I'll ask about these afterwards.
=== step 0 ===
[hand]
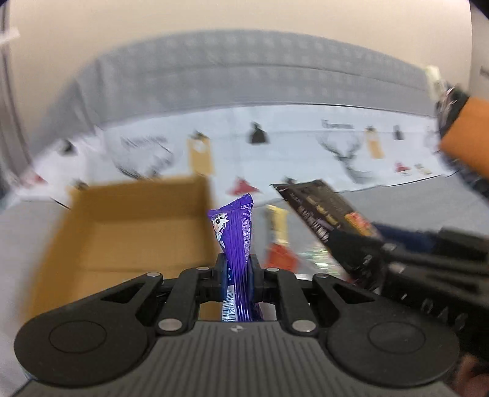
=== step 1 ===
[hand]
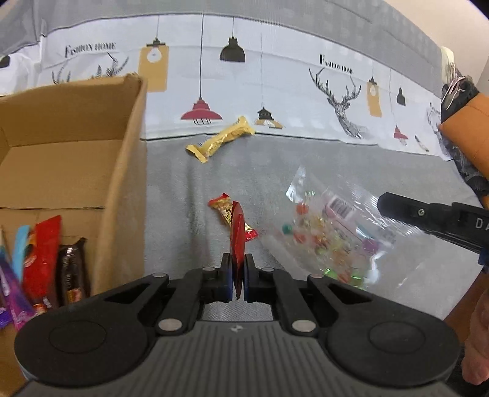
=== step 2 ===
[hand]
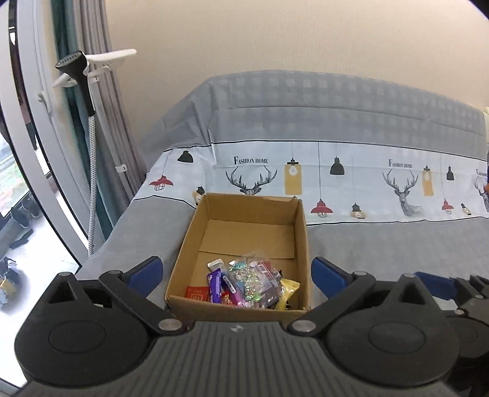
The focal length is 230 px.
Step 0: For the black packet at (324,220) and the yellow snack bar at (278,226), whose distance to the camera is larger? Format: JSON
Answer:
{"value": "yellow snack bar"}
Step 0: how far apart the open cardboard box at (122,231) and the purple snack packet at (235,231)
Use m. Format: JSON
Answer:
{"value_m": 0.378}
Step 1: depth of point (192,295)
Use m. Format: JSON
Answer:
{"value_m": 0.077}
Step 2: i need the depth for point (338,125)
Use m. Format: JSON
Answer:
{"value_m": 0.745}
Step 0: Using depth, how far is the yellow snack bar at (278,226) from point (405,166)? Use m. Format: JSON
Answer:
{"value_m": 0.627}
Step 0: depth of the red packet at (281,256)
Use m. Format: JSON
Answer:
{"value_m": 0.415}
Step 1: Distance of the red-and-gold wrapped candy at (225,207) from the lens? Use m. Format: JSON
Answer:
{"value_m": 0.289}
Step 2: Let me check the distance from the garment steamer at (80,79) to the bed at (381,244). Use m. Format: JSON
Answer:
{"value_m": 1.139}
